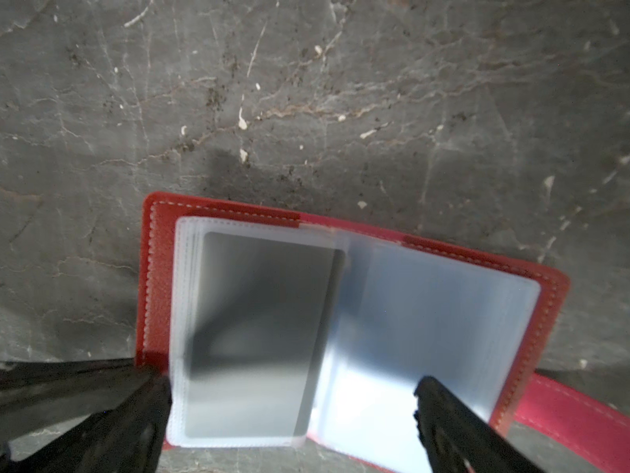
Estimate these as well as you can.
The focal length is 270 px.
**Depth estimate for the dark grey credit card @ (260, 328), please.
[A] 2.1in [B] 4.0in**
B

**Is it the spot at (561, 107) or the spot at (385, 449) that's farther from the camera?
[A] the spot at (385, 449) [B] the spot at (561, 107)**
A

**What's the camera depth reading for the spot at (459, 264)?
[A] 4.0in [B] 1.1in [C] 2.1in**
A

**Distance from the spot at (459, 264) to the dark grey credit card @ (260, 328)?
[A] 1.9in [B] 1.2in [C] 4.8in [D] 3.1in**
D

**How much distance separates the camera from the spot at (287, 268)?
[A] 2.1in [B] 3.9in**
B

**How far from the camera would you say the spot at (45, 377) is?
[A] 1.7in [B] 2.4in [C] 3.3in [D] 1.2in**
C

**Report the depth value at the spot at (428, 129).
[A] 4.1in [B] 7.9in**
A

